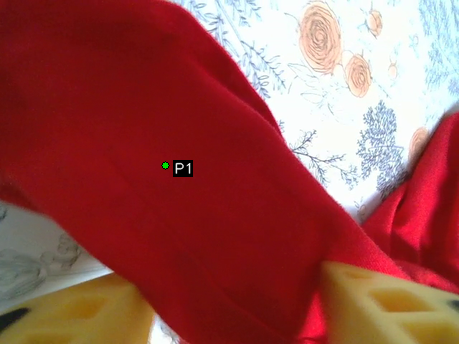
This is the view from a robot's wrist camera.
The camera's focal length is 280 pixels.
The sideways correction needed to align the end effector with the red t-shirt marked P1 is 0.024 meters to the left.
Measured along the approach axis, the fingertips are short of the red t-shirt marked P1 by 0.015 meters.
